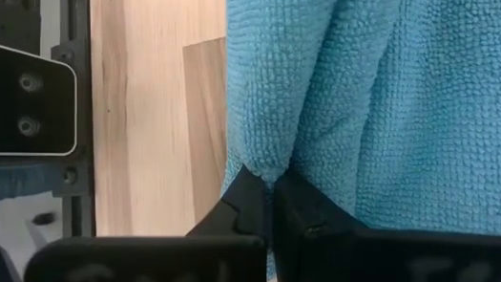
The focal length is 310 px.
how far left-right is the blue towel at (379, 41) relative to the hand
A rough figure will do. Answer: right 3 cm
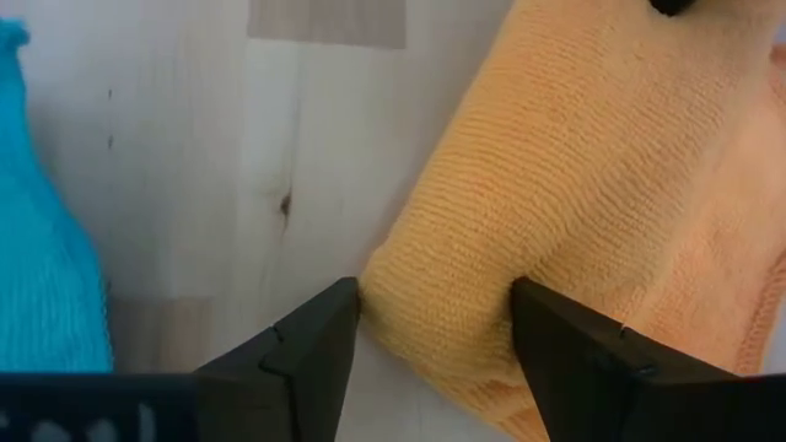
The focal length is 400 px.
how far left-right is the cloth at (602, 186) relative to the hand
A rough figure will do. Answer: right 4 cm
